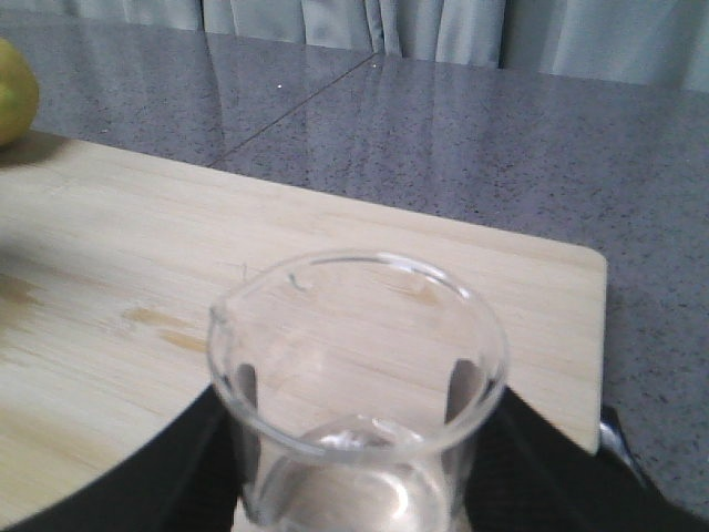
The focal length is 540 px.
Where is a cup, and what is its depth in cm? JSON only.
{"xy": [358, 362], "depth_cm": 12.4}
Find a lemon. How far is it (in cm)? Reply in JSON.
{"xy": [18, 82], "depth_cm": 26.6}
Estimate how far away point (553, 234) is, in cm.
26.4
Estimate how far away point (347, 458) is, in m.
0.078
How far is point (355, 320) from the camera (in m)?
0.117
